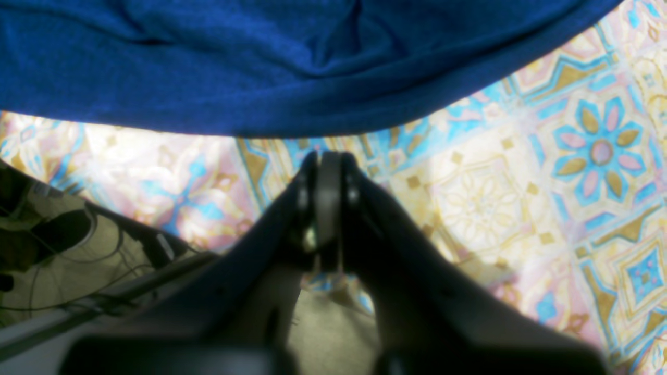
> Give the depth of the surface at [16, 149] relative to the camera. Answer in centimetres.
approx. 19.8 centimeters
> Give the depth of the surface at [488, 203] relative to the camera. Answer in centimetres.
approx. 19.0 centimeters
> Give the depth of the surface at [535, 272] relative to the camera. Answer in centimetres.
approx. 18.8 centimeters
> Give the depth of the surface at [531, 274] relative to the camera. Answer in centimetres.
approx. 18.8 centimeters
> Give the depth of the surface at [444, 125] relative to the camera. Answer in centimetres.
approx. 19.3 centimeters
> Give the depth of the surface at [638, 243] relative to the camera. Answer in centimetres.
approx. 18.8 centimeters
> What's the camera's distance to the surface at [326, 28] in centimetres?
approx. 18.6 centimeters
